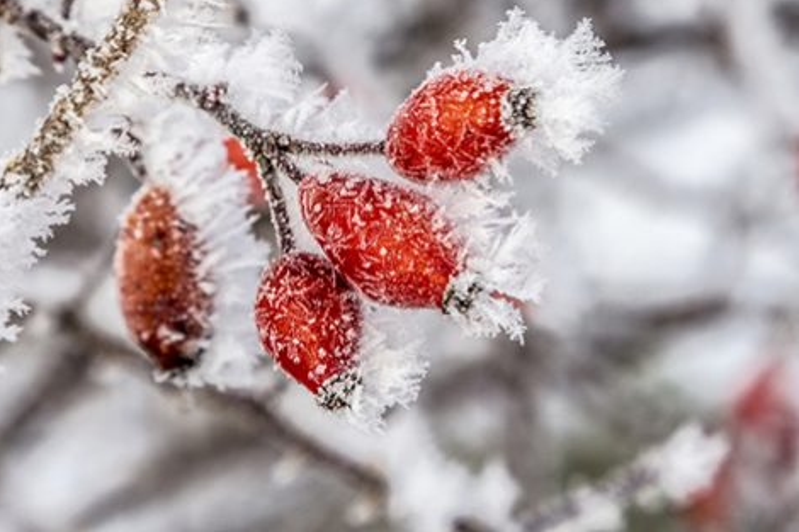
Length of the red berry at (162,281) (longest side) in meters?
0.02

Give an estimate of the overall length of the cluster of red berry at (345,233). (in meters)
0.04

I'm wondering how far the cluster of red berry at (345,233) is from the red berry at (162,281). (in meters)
0.03

